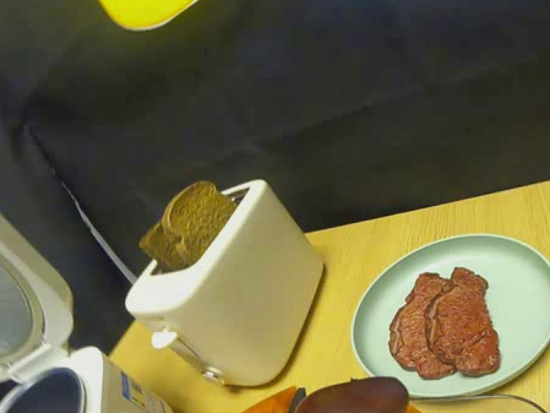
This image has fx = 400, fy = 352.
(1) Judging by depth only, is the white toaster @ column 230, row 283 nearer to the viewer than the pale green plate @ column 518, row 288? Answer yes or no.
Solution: no
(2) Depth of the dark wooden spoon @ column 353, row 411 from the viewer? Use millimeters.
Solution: about 82 millimeters
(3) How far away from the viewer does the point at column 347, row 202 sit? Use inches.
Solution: about 20.6 inches
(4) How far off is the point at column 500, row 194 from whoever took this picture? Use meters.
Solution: about 0.412 meters
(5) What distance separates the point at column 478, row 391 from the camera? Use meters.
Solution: about 0.229 meters
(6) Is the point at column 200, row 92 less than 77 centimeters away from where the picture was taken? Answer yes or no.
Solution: yes
